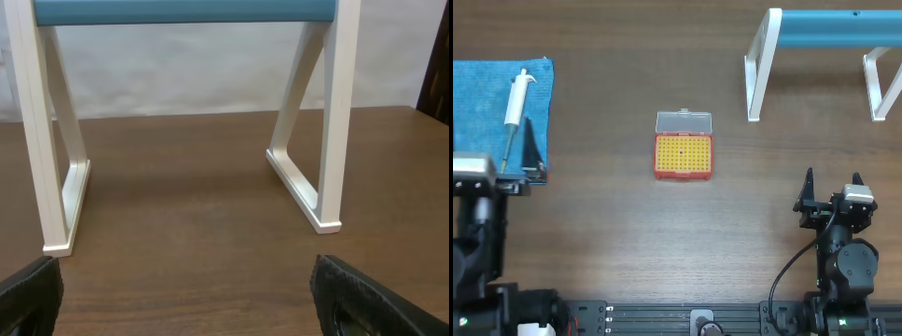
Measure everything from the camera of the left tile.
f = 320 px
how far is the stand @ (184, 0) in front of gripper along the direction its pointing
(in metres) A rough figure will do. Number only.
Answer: 0.23
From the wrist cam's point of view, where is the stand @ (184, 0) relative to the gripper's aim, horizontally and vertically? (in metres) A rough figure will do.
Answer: 0.01 to the left / 0.06 up
